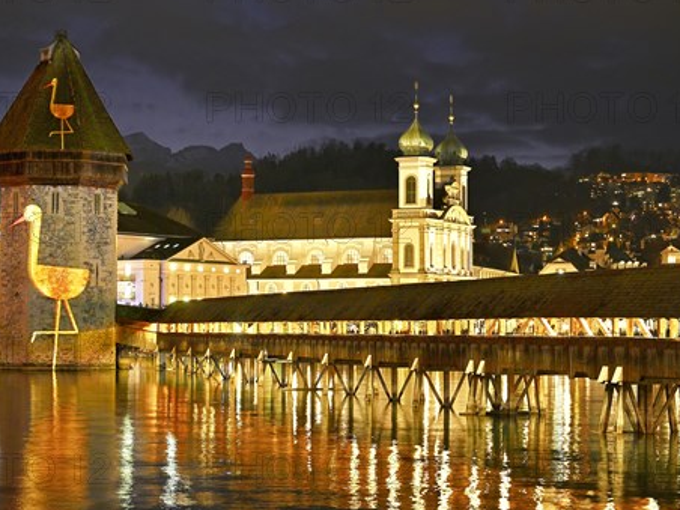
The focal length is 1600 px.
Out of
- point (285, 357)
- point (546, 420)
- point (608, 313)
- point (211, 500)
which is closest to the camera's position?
point (211, 500)

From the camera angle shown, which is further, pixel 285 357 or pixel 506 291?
pixel 285 357

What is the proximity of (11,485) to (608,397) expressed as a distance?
1807cm

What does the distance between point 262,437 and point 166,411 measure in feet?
38.7

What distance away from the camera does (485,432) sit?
49510mm

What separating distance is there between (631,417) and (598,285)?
416 centimetres

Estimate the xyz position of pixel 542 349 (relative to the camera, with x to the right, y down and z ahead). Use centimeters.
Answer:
(618, 290, 4868)

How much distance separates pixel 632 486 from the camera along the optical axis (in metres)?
35.9

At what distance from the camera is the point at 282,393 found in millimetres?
71659

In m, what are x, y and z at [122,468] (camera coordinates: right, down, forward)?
(-5.42, 5.32, 39.75)

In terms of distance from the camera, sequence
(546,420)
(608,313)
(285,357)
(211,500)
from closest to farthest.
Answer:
1. (211,500)
2. (608,313)
3. (546,420)
4. (285,357)

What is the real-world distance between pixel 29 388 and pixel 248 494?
40.2 metres

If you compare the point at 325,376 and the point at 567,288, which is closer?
the point at 567,288

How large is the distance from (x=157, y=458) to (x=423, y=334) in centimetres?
1972

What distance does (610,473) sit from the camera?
1519 inches

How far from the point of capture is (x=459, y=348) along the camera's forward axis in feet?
179

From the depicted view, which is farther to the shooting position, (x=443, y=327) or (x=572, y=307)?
(x=443, y=327)

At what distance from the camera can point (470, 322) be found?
60.2m

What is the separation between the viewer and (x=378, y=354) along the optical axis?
61926 mm

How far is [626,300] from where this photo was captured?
4658cm

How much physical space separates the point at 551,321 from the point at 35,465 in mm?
21194

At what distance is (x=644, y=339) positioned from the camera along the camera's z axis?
142 ft

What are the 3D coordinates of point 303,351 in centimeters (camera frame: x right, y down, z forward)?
(-161, 420, 6961)
